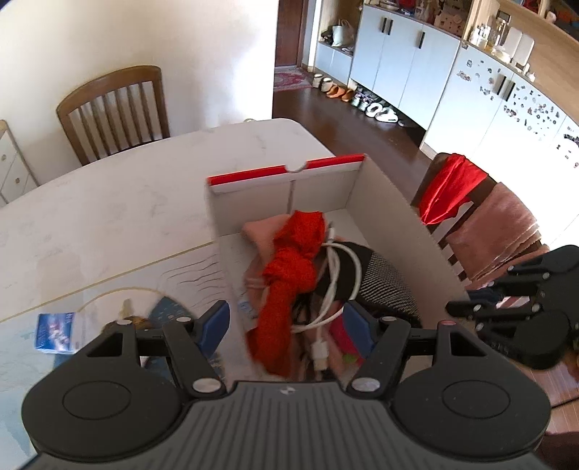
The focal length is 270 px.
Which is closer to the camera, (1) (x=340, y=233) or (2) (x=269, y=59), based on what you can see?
(1) (x=340, y=233)

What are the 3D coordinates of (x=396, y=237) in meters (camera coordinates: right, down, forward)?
(0.135, -0.004, 0.317)

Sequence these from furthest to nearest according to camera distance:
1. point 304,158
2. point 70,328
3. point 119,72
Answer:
point 119,72 > point 304,158 > point 70,328

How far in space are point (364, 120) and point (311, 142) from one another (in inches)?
74.67

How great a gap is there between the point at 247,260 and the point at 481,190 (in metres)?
0.544

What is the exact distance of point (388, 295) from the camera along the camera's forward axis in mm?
241

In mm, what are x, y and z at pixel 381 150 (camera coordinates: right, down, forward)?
(706, -671, 1853)

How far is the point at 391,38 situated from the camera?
1.602m

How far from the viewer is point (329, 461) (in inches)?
1.45

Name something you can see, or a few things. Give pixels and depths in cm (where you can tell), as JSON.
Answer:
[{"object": "desk", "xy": [109, 217], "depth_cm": 37.7}, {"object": "small blue packet", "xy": [56, 331]}]

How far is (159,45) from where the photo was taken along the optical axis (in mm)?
789

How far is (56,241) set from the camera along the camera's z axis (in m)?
0.338

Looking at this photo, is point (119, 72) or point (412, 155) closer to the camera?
point (119, 72)

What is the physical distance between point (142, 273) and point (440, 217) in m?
0.641

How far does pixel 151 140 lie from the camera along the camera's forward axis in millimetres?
1035

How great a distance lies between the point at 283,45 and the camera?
2461 mm

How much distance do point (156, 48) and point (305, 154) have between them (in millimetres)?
883

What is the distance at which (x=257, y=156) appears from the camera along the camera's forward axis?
48.2cm
